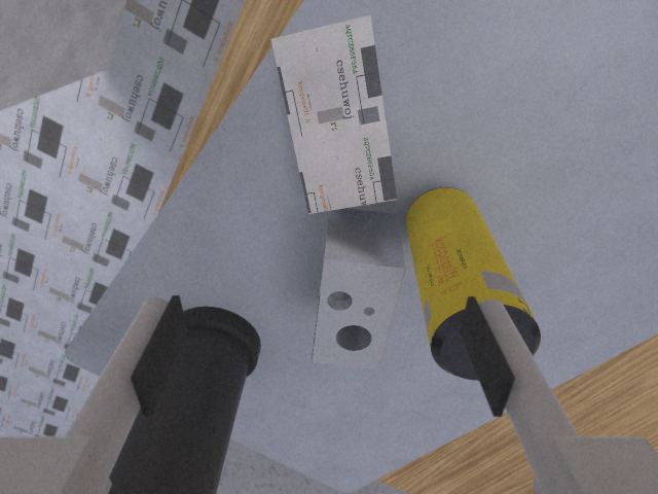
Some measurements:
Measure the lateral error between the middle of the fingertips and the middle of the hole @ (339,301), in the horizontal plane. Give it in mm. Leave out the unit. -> 91
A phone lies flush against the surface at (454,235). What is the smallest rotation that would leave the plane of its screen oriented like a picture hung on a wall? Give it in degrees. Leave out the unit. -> 0
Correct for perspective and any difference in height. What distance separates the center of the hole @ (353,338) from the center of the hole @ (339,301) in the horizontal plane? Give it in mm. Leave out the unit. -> 36
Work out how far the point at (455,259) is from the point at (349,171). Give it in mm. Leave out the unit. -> 94
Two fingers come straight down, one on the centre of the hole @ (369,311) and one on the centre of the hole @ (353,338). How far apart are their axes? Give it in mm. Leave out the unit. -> 28
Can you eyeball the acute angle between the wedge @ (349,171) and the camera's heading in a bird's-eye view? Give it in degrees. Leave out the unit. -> 17
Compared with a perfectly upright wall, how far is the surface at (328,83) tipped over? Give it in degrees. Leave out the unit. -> 75
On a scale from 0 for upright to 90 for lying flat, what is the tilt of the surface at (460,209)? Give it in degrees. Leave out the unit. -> 0
